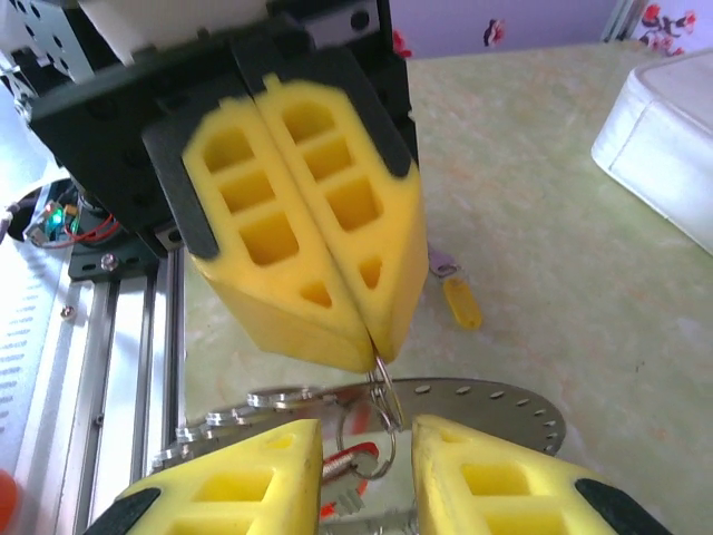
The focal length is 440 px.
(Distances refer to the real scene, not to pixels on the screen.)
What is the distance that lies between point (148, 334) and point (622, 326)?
0.378m

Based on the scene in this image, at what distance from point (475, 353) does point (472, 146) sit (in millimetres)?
266

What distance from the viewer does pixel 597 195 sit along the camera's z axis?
0.450 m

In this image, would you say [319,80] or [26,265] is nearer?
[319,80]

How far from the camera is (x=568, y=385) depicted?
1.039 feet

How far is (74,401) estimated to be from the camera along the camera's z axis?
0.298 m

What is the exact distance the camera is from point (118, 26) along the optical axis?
4.05 inches

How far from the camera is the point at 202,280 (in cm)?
36.6

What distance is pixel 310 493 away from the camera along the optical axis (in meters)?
0.076

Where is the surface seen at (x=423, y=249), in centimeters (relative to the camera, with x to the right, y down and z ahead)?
(1.5, -0.4, 10.0)

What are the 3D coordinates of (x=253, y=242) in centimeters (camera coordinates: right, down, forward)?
(-2.2, -0.5, 9.0)

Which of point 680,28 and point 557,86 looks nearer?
point 557,86

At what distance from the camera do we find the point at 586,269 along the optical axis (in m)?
0.387

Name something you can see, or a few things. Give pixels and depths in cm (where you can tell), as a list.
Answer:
- keyring [387, 406]
- yellow-headed key [461, 304]: 35.6 cm

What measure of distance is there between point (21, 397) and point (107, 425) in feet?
0.222

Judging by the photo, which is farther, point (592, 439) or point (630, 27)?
point (630, 27)

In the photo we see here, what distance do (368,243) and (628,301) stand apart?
0.362 metres

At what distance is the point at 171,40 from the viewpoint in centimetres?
11.0
